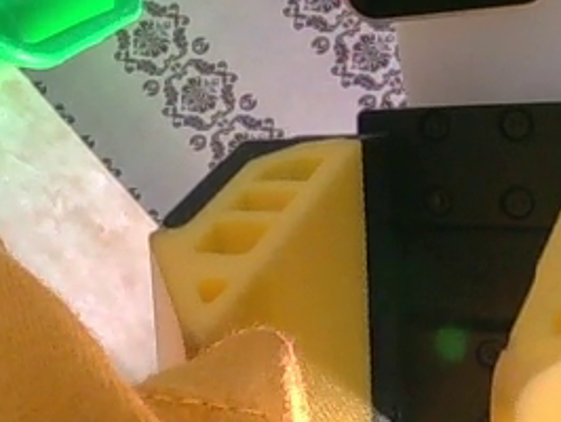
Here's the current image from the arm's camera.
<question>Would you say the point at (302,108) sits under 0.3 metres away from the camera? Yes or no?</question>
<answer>No.</answer>
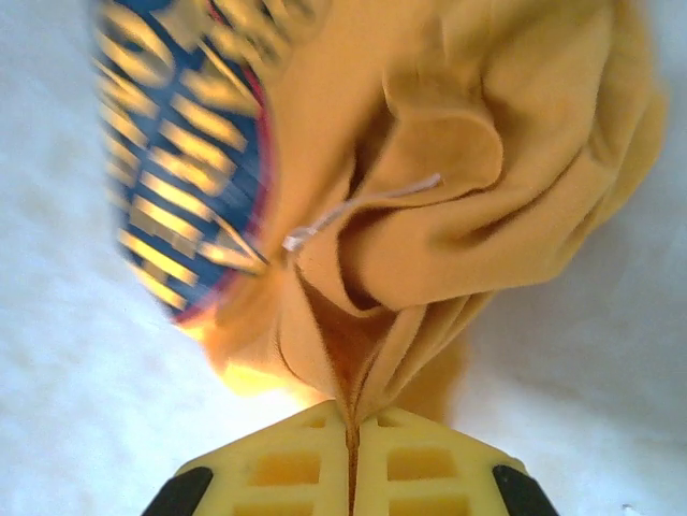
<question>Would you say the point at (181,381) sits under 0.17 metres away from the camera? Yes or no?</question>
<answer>No.</answer>
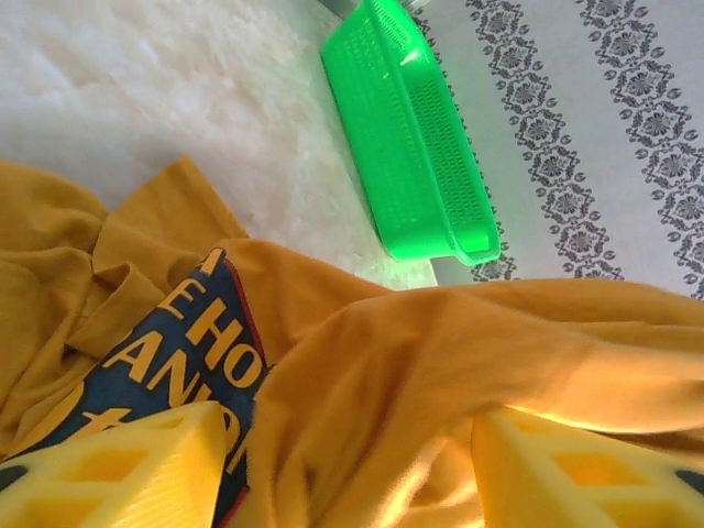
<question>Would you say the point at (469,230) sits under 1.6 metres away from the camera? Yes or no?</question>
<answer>Yes.</answer>
